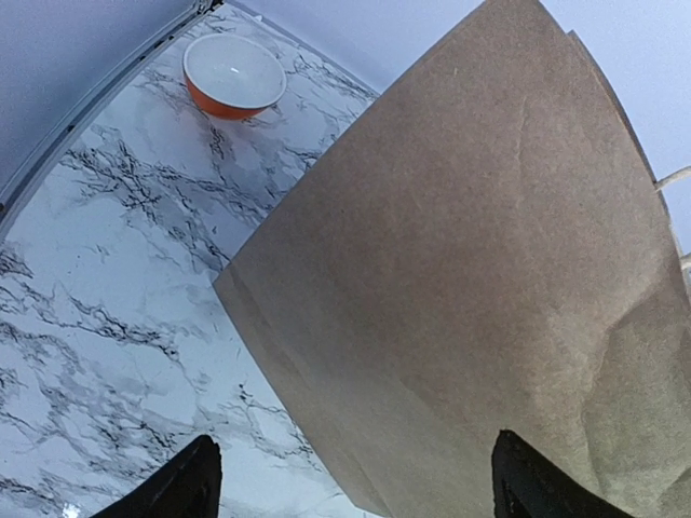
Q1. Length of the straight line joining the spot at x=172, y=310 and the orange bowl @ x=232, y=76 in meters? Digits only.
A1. 0.272

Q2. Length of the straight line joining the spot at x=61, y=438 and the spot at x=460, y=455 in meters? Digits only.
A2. 0.283

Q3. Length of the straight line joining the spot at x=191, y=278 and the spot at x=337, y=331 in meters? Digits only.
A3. 0.171

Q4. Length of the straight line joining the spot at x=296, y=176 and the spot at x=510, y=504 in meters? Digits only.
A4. 0.383

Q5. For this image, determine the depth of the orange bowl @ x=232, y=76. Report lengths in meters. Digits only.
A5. 0.368

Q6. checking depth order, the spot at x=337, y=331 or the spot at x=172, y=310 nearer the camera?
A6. spot at x=337, y=331

